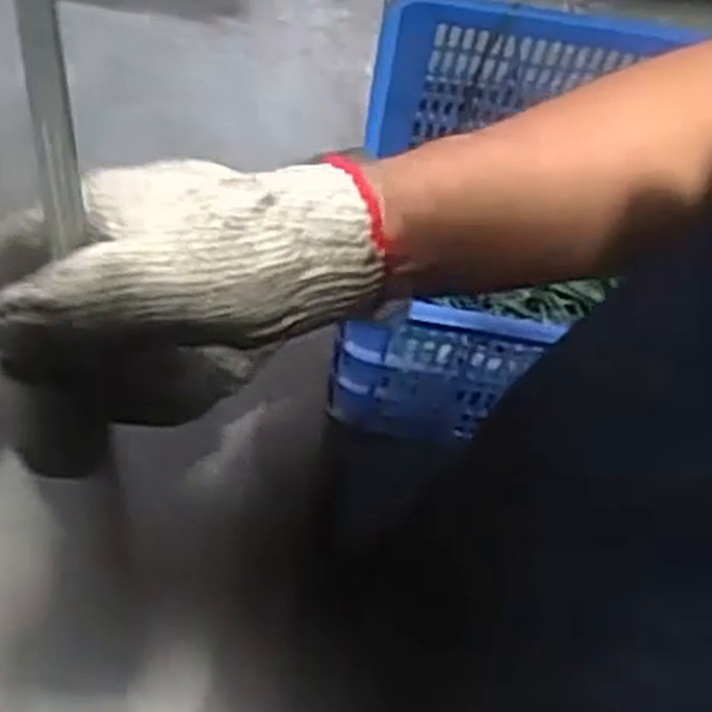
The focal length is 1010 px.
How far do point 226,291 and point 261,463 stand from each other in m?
0.14

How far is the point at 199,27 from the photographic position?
1.683ft

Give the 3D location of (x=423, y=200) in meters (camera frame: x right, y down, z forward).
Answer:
(0.022, -0.052, 0.336)

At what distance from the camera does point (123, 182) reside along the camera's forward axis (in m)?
0.30

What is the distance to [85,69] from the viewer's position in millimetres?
486

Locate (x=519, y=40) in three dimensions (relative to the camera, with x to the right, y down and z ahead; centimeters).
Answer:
(18.0, -35.3, 111.1)

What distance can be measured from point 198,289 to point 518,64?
3.099 ft

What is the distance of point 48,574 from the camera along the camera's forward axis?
37.5cm

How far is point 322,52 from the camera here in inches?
20.44

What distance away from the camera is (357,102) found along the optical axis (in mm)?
511

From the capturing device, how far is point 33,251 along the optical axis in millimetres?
283

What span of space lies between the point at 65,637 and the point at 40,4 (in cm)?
23.0

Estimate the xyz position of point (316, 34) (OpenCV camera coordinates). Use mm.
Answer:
(-21, -173, 524)

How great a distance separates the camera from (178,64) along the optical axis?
0.50 meters

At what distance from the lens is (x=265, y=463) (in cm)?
41.2
